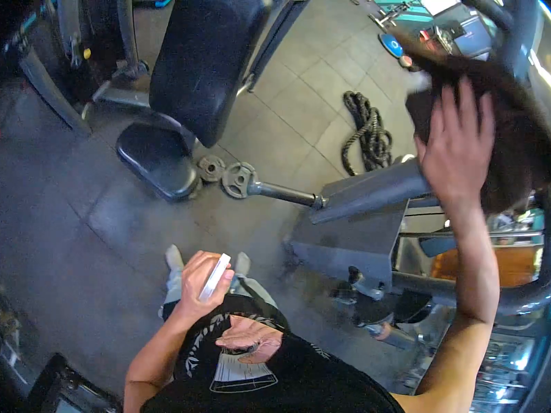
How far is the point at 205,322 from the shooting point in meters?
0.363

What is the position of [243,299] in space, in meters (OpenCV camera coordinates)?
(-0.089, 0.248, 0.529)

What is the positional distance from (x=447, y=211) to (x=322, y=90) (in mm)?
1794

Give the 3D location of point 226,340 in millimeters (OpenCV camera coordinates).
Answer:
(-83, 220, 293)

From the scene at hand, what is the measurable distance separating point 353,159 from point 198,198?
4.269ft

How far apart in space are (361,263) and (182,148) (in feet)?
2.889

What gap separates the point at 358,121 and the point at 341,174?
0.571 m

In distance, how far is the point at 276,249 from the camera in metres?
1.422

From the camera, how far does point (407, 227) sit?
1548mm

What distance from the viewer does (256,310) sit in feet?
1.531

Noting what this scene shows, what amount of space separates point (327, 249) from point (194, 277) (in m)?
0.895

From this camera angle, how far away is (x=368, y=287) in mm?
834

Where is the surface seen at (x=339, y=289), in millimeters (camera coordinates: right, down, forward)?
(341, 452, 1056)

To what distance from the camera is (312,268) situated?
50.55 inches

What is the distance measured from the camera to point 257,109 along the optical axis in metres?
1.493

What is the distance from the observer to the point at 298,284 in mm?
1357

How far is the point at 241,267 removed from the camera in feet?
4.177
